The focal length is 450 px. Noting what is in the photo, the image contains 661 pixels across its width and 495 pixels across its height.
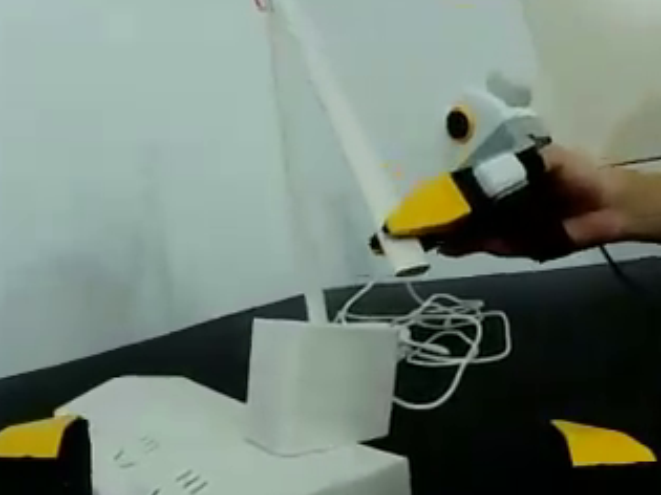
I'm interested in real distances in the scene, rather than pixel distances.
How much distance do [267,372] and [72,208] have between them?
490 mm

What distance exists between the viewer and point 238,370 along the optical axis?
389 millimetres

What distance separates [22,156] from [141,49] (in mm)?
273

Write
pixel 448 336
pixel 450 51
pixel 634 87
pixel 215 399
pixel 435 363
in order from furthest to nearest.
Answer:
pixel 450 51 > pixel 634 87 > pixel 448 336 > pixel 435 363 > pixel 215 399

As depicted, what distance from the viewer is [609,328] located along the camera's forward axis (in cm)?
31.1

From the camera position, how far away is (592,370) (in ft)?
0.802

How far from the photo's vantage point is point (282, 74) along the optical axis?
1.363 feet

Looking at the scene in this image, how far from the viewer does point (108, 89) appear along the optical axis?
0.569 metres

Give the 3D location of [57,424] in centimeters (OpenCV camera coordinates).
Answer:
(-6.9, 4.6, 9.1)

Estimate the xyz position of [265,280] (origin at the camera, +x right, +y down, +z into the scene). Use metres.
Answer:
(-0.117, 0.059, 0.796)

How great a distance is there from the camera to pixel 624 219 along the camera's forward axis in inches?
9.27

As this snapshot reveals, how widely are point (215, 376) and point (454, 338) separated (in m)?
0.216

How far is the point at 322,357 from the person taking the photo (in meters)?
0.163

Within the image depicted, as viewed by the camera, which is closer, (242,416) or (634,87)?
(242,416)

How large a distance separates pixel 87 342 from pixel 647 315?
2.082ft

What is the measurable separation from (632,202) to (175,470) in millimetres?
286

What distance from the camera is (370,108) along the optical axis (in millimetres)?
807

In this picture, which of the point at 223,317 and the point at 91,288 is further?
the point at 223,317

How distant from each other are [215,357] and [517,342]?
0.971 ft

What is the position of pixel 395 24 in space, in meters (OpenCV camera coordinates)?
(0.124, -0.415, 0.750)

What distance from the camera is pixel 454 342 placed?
372mm

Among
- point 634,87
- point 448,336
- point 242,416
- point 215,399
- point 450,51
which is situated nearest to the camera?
point 242,416
